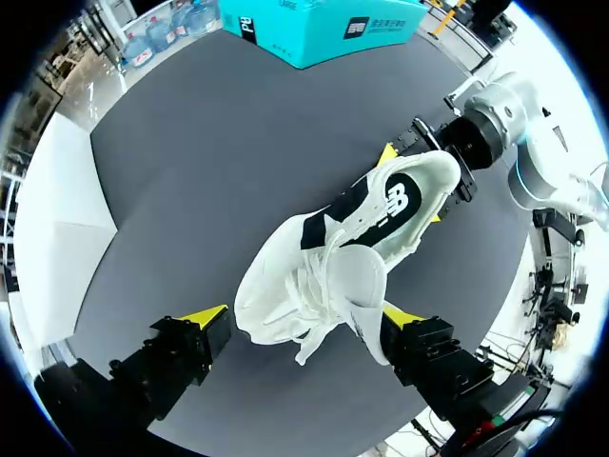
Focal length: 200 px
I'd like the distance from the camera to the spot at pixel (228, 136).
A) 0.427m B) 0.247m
B
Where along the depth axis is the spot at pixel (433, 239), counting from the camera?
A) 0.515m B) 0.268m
B
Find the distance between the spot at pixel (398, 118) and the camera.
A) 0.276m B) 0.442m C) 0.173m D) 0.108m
A
